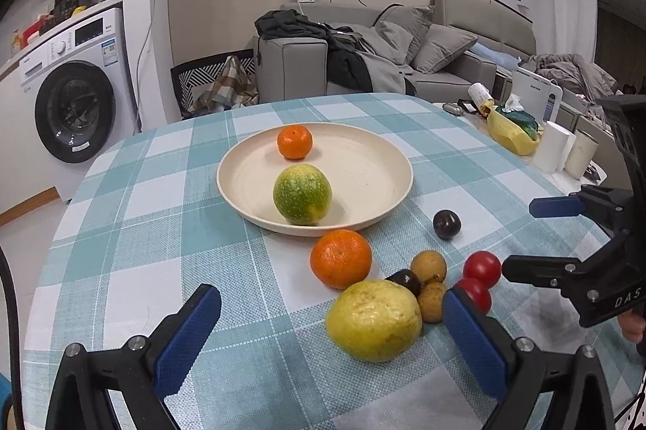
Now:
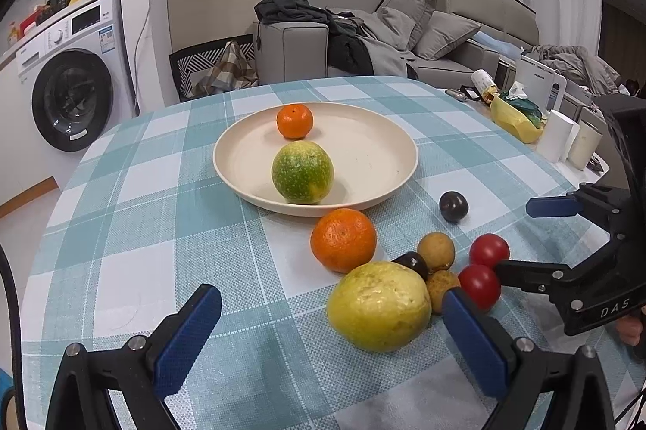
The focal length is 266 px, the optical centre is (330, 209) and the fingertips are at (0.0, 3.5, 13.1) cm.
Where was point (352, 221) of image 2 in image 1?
[349, 242]
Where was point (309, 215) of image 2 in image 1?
[309, 235]
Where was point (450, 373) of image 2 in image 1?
[441, 381]
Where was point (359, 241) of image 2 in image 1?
[355, 260]
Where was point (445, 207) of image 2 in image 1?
[439, 225]
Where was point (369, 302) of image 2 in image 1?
[363, 316]
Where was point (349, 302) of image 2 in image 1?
[345, 317]
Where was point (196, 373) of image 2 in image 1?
[203, 382]
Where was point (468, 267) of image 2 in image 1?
[460, 281]
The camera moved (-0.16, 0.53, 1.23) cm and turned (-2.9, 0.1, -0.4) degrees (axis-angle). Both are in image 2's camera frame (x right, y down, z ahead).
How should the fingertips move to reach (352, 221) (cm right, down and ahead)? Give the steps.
In image 1: (349, 242)
Lens distortion: small
With the camera's turn undone = (349, 242) rotated by (2.9, -0.1, 0.4) degrees = (348, 229)
Parallax in y = 229 - 221 = 8 px, too small to triangulate
Depth by eye ≈ 15.9 cm
Right of the camera = (x - centre x) × depth / focal length = (352 - 330) × 15.9 / 266 = 1.3 cm
Down from the camera = (y - centre y) × depth / focal length = (221 - 209) × 15.9 / 266 = 0.7 cm
Offset = (right, down, depth) - fingertips = (1.3, 0.7, 15.9) - (0.0, 3.5, 13.1) = (1.3, -2.8, 2.8) cm
If I closed now, would that point be between the fingertips? no
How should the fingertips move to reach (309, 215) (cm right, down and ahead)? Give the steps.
In image 1: (309, 235)
Lens distortion: small
With the camera's turn undone = (309, 235) rotated by (2.9, -0.1, 0.4) degrees = (308, 221)
Parallax in y = 221 - 215 = 6 px, too small to triangulate
Depth by eye ≈ 18.6 cm
Right of the camera = (x - centre x) × depth / focal length = (309 - 330) × 18.6 / 266 = -1.5 cm
Down from the camera = (y - centre y) × depth / focal length = (215 - 209) × 18.6 / 266 = 0.4 cm
Offset = (right, down, depth) - fingertips = (-1.5, 0.4, 18.6) - (0.0, 3.5, 13.1) = (-1.5, -3.1, 5.5) cm
If I closed now, would that point be between the fingertips? no
